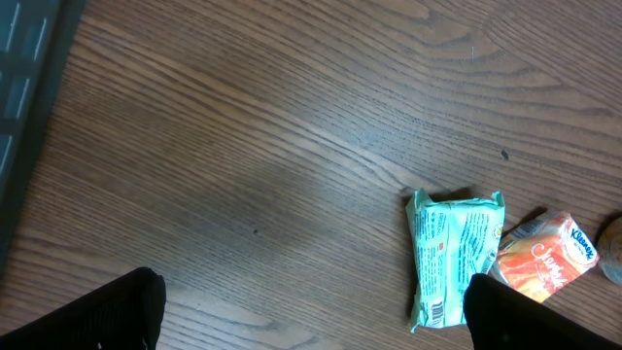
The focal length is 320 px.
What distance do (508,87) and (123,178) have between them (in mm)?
320

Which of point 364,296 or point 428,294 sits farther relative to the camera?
point 364,296

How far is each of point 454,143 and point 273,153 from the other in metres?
0.15

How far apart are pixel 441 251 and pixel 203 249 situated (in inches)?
7.37

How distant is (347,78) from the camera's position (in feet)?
0.82

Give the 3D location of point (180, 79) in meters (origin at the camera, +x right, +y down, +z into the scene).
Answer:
(-0.100, -0.074, 0.239)

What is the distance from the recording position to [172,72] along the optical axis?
0.780ft

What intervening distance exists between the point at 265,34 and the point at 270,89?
0.04 metres

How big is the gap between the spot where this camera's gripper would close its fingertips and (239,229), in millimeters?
170

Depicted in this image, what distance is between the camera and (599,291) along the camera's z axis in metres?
0.29

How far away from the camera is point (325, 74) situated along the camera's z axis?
0.812 feet

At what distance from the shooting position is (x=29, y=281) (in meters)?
0.25

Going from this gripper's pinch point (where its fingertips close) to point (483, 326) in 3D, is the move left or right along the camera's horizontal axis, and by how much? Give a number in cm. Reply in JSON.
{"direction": "right", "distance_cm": 4.8}

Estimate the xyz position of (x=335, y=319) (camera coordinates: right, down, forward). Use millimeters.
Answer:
(20, 123, 271)

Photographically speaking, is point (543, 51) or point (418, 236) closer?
point (418, 236)

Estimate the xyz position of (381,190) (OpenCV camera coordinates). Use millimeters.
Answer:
(57, 11, 262)

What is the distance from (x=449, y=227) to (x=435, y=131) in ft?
0.26

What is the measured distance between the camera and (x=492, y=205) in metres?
0.23

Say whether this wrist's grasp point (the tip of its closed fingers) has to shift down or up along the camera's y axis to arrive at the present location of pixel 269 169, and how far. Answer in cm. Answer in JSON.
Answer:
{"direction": "up", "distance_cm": 3.9}

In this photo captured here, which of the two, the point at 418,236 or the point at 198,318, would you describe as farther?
the point at 198,318

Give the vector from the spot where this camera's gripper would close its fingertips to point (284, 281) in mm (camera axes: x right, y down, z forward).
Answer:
(-23, 54, 168)

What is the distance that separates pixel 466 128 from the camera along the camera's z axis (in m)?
0.26

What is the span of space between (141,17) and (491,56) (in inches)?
10.86

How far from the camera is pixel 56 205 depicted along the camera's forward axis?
0.791 feet

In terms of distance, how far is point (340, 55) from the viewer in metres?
0.25
